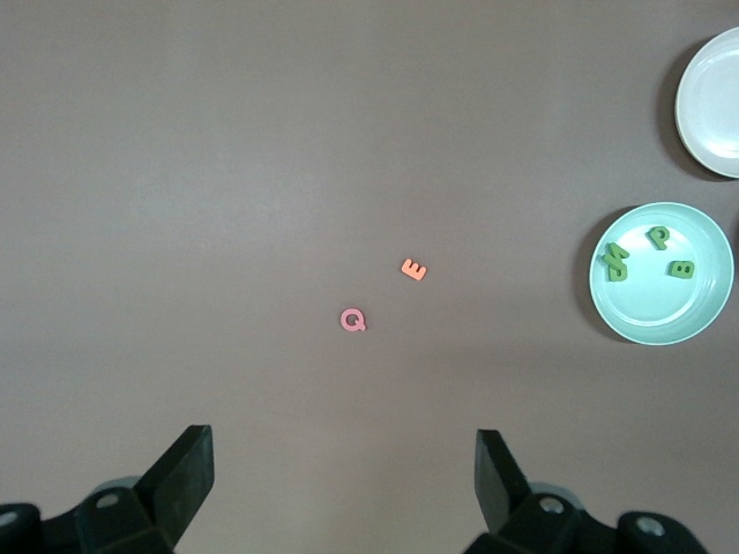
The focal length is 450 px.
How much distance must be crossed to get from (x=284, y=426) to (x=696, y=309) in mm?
615

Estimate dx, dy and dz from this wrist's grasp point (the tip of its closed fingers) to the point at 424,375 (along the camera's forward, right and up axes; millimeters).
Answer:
(487, 85, -74)

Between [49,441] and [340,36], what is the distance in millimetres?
729

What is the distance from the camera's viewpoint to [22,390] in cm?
66.1

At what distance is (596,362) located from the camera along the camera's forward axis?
0.65m

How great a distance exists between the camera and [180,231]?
635 millimetres

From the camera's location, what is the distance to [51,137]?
0.62m

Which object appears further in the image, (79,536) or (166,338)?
(166,338)

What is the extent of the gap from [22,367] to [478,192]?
71.4 cm

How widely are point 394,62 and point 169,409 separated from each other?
23.35 inches

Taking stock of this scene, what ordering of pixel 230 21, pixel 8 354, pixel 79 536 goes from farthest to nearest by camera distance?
pixel 8 354 → pixel 230 21 → pixel 79 536

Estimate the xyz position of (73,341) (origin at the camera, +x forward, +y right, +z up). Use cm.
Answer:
(65.2, -44.1, -8.7)

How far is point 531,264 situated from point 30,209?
0.72 m

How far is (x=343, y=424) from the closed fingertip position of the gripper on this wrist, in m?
0.52

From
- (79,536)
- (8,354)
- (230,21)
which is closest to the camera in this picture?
(79,536)

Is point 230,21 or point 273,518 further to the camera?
point 273,518

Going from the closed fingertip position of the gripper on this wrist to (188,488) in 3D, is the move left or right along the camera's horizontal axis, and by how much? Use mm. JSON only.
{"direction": "left", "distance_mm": 44}

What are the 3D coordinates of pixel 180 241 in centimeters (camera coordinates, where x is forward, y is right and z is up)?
(63.7, -27.5, 5.7)

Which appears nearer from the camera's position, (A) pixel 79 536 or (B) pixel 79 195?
(A) pixel 79 536

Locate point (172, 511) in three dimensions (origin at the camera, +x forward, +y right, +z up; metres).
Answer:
(0.121, -0.055, -0.063)

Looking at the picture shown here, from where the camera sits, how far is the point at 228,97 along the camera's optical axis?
61.7cm

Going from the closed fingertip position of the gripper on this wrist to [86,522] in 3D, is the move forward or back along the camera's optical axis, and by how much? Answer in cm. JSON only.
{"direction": "back", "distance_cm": 6.7}

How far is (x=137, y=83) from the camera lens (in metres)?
0.62

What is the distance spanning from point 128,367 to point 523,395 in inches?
22.89

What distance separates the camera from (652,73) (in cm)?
60.8

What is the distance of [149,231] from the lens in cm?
63.6

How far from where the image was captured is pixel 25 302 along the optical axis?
64.8 centimetres
